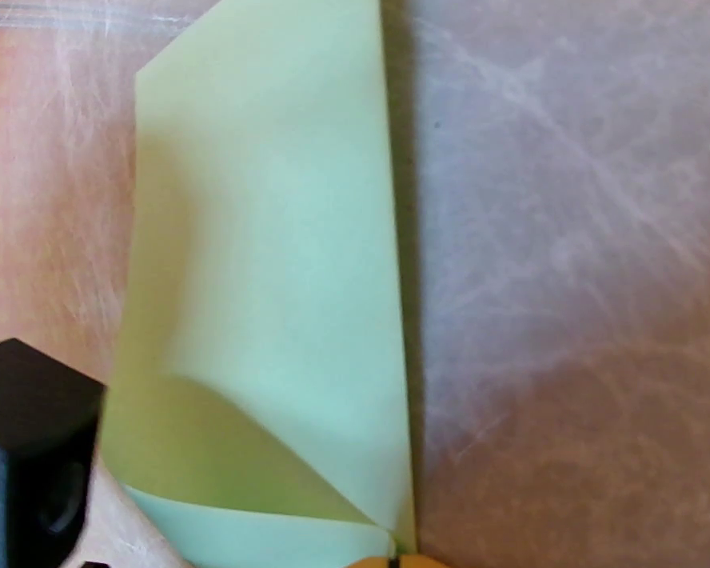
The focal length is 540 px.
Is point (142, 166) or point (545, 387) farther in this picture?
point (142, 166)

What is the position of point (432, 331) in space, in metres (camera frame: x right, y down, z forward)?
(0.012, 0.007, 0.081)

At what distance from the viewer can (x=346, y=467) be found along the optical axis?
0.094m

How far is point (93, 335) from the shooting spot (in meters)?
0.191

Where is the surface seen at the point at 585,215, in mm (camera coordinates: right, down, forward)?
(29, -9, 62)

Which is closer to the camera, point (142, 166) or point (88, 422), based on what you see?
point (88, 422)

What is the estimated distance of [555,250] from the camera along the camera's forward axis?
0.216 ft

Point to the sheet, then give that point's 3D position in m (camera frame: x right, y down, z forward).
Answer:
[279, 215], at (-0.014, -0.012, 0.095)

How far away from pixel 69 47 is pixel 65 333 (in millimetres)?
134

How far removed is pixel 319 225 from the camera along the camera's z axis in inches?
3.53

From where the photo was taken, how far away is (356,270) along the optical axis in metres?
0.086

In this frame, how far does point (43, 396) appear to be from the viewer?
0.092 meters

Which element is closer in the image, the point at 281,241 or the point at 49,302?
the point at 281,241

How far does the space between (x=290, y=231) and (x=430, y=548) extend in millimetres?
61

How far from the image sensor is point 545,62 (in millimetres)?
63

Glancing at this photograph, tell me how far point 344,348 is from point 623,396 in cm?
4.6

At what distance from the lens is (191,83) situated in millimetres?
112

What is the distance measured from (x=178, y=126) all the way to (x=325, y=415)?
74mm
